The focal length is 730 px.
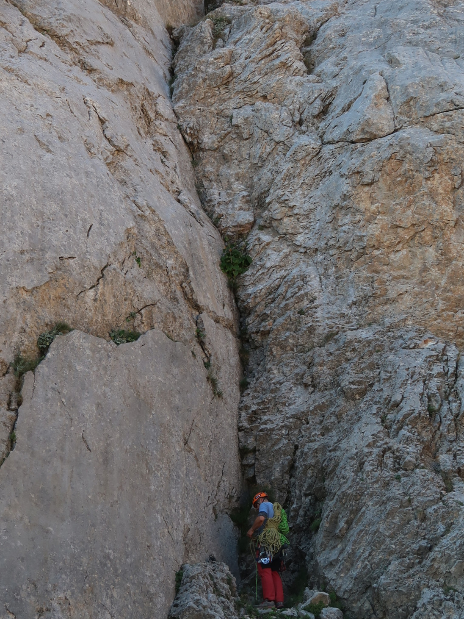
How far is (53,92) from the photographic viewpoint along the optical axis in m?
13.2

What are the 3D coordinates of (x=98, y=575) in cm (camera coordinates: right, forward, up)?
(-176, 969, -349)

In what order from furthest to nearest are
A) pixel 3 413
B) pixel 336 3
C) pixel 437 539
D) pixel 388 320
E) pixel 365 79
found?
pixel 336 3, pixel 365 79, pixel 388 320, pixel 437 539, pixel 3 413

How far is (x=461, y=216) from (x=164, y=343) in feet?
23.2

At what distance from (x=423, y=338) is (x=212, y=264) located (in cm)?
476

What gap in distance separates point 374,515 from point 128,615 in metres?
4.48

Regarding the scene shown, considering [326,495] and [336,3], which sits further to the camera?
[336,3]

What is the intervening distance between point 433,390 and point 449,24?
1103cm

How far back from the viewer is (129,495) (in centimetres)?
1073

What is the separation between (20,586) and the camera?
28.9ft

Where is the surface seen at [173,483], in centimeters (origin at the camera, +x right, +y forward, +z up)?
(-95, 1191, -282)

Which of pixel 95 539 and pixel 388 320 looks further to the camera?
pixel 388 320

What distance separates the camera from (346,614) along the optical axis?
11.8 m

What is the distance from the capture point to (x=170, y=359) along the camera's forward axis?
1285cm

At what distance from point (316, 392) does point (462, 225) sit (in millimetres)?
4753

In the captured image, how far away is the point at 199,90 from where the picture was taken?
61.3ft

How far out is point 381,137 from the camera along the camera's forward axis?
16.3m

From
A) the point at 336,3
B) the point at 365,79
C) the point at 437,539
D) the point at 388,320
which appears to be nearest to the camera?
the point at 437,539

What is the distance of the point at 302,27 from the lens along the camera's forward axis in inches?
782

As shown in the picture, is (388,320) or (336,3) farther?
(336,3)

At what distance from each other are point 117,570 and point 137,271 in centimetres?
512

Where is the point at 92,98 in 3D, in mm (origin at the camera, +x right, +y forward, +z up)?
(-2735, 14284, 4129)

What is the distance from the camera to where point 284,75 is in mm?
18683
